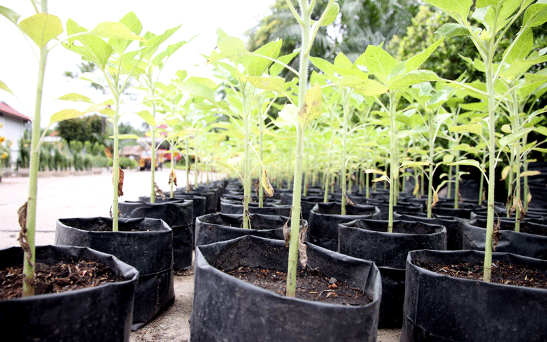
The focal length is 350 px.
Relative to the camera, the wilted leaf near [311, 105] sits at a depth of 37.9 cm.
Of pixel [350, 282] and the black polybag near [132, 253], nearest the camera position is pixel [350, 282].
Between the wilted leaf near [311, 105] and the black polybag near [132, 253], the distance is 37.5 cm.
